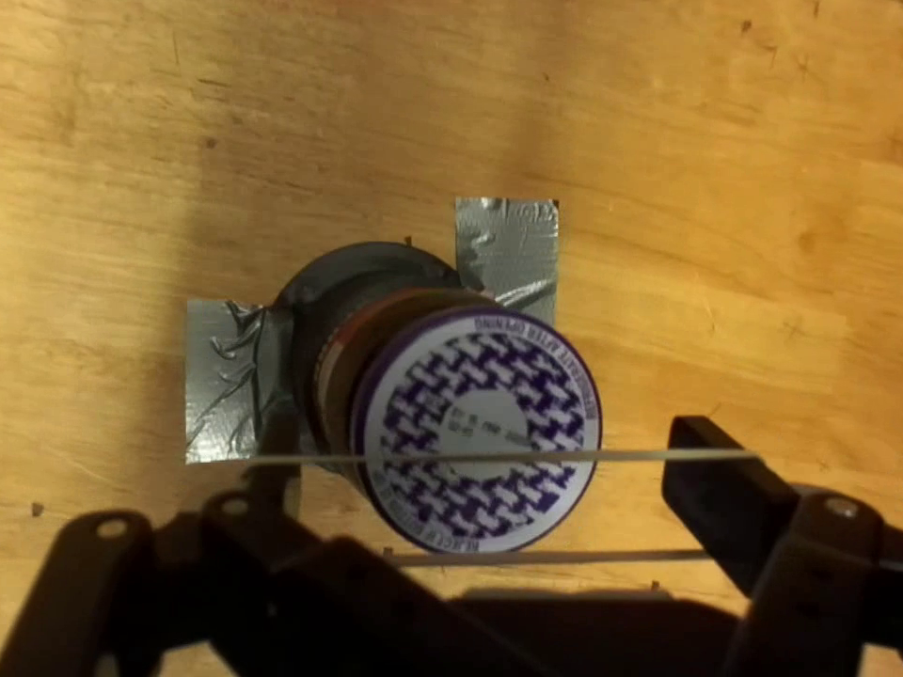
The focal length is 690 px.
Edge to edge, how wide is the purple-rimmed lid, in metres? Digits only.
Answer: 0.066
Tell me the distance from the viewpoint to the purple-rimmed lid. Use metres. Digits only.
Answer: 0.174
